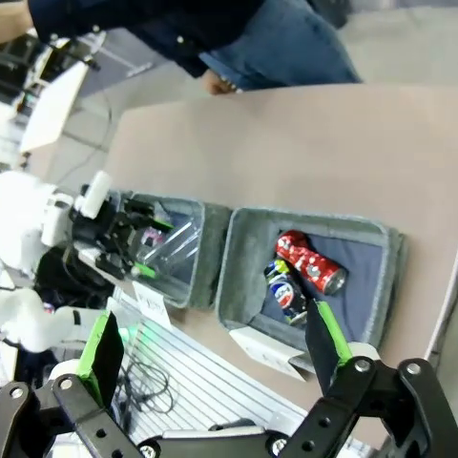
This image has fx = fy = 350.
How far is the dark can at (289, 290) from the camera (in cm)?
57.0
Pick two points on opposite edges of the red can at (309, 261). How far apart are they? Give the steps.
Actual size ≈ 4.2 cm
Opposite edges: (300, 273), (317, 253)
Size in pixels = √((317 - 300)² + (273 - 253)²) = 26 px
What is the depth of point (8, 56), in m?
4.87
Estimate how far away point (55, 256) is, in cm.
213.6
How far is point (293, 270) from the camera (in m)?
0.59
